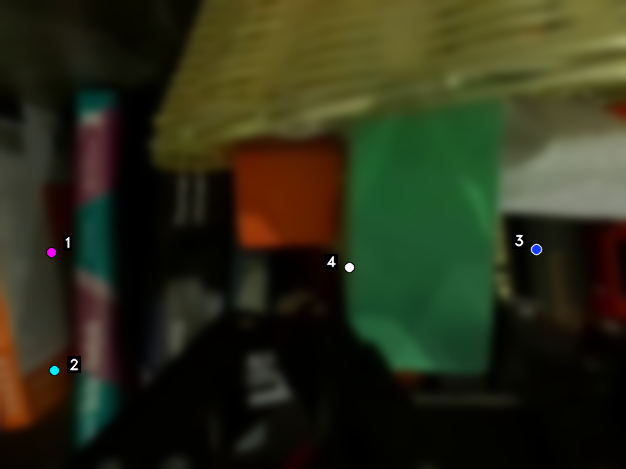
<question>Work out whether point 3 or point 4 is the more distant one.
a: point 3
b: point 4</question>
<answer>a</answer>
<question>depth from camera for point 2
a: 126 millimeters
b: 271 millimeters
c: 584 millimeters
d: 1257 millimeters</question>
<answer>b</answer>
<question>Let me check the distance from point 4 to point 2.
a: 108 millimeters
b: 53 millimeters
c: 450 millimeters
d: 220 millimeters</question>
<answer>d</answer>
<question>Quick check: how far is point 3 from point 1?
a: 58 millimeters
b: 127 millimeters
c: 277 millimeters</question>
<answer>c</answer>
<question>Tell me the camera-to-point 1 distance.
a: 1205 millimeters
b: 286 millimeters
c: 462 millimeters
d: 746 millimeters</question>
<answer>b</answer>
